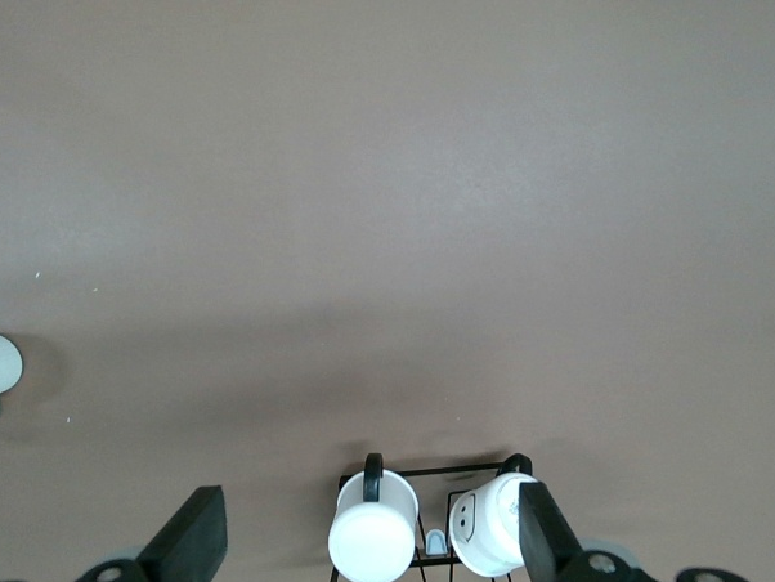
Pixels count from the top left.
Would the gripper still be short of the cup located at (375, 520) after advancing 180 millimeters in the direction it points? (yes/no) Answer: yes
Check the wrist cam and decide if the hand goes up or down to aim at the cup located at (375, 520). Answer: I'd say down.
